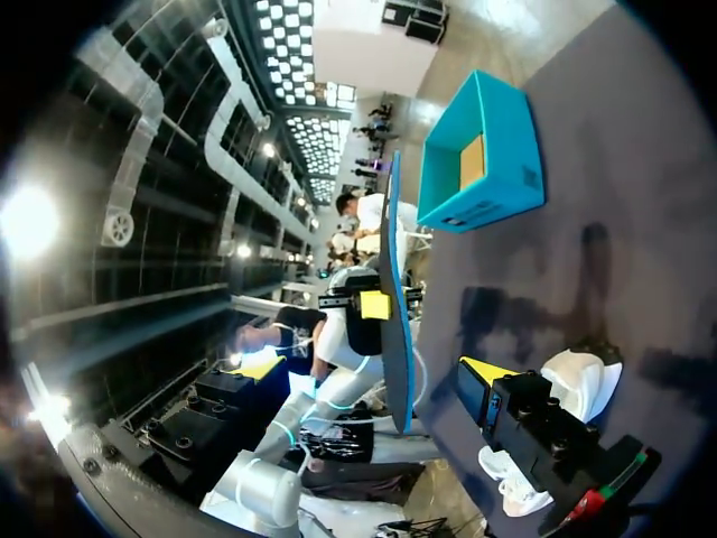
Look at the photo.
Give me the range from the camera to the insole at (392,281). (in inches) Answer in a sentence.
The insole at (392,281) lies at roughly 8 inches from the camera.
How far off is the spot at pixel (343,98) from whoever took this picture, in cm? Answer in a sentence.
From the lens, the spot at pixel (343,98) is about 564 centimeters away.
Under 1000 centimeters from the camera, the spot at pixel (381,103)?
Yes
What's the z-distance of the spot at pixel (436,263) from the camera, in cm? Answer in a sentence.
Seen from the camera, the spot at pixel (436,263) lies at a depth of 84 centimeters.
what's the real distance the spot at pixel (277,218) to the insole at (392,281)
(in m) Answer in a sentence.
The distance from the spot at pixel (277,218) to the insole at (392,281) is 8.10 meters.
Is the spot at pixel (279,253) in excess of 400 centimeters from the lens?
Yes
